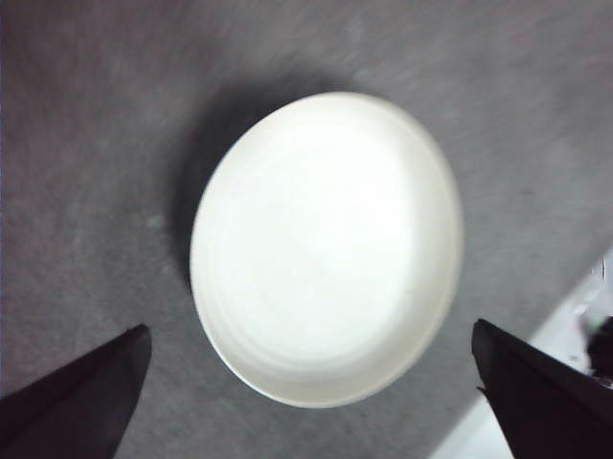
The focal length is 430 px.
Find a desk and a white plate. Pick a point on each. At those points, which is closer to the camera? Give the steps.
Desk: pixel (97, 142), depth ≈ 25.3 cm
White plate: pixel (326, 249), depth ≈ 31.2 cm
Compare the depths: 25.3 < 31.2
Closer to the camera: desk
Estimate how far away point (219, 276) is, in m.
0.278
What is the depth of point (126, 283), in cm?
26.8
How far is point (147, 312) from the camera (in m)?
0.274
